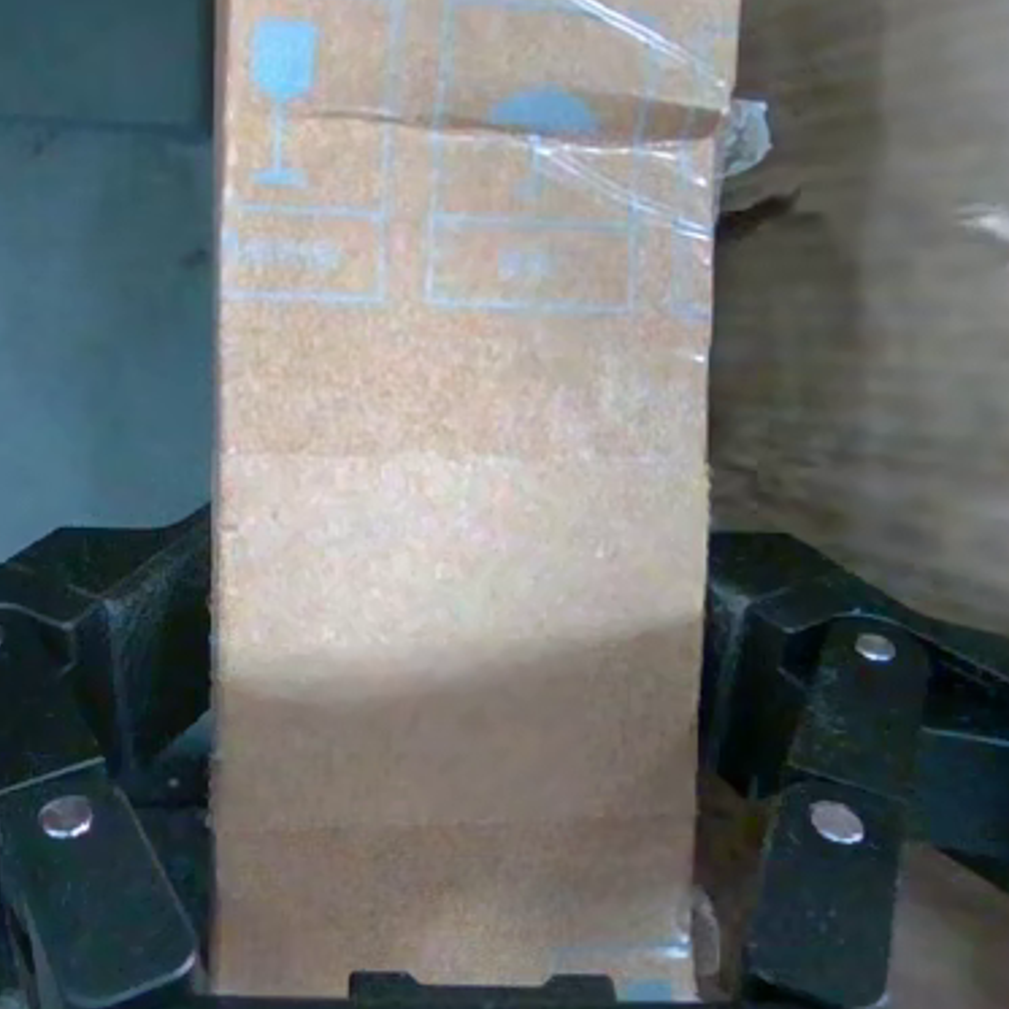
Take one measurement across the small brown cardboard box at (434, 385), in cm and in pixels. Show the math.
Actual size ≈ 5.0 cm
Edge pixels: (221, 383), (705, 389)
Size in the image = √((705 - 221)² + (389 - 383)²) = 484 px
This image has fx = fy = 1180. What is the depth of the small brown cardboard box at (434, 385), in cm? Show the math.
Distance = focal length · actual size / size in the image = 1180 · 5.0 / 484 = 12.2 cm
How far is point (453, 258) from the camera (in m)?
0.119
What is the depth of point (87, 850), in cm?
8.3
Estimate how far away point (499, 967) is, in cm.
12.3
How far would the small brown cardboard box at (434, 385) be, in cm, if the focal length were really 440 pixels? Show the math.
Distance = focal length · actual size / size in the image = 440 · 5.0 / 484 = 4.5 cm
